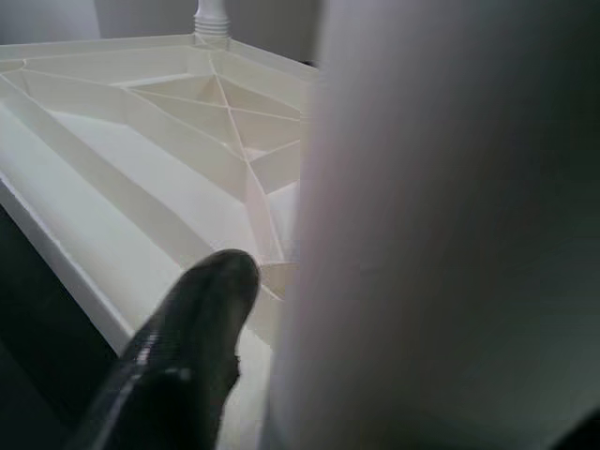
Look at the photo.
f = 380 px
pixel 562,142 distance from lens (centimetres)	4.3
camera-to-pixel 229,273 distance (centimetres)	7.8
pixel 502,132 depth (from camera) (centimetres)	4.4
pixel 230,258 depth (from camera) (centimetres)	8.4
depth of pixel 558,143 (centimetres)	4.3
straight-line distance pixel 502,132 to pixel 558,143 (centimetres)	0.6
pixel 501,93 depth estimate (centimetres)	4.3
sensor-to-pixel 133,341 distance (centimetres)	6.2
